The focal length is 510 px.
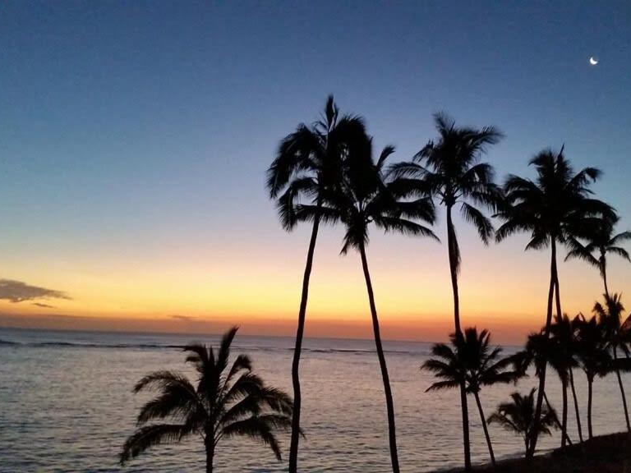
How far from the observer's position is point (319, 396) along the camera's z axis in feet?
221

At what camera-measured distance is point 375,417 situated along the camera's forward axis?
52347mm

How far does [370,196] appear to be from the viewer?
20220 millimetres

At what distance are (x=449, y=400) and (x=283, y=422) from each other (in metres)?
57.1

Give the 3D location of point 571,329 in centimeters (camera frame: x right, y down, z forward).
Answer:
(1558, 566, 3022)

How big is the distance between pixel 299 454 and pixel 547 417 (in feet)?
55.7

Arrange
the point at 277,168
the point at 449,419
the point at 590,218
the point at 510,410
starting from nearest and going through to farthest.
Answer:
1. the point at 277,168
2. the point at 590,218
3. the point at 510,410
4. the point at 449,419

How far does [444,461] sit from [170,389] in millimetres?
24517

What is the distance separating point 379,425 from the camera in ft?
157

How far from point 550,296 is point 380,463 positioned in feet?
54.1

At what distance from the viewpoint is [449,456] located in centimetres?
3619

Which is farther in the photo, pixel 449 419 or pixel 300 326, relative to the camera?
pixel 449 419

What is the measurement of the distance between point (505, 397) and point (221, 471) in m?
57.4

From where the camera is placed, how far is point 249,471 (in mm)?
30688

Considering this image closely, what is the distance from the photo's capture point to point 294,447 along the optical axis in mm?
17878

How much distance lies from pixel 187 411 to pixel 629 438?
26250 millimetres

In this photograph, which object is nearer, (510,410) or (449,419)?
(510,410)

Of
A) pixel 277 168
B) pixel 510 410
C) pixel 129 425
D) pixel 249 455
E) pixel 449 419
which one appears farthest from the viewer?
pixel 449 419

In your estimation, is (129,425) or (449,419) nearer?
(129,425)

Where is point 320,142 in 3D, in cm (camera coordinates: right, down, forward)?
(22, -356, 1916)

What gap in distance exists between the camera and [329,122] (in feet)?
63.0

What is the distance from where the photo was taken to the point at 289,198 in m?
19.2

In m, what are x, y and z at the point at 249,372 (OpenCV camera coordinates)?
(-2.28, 4.72, 17.77)
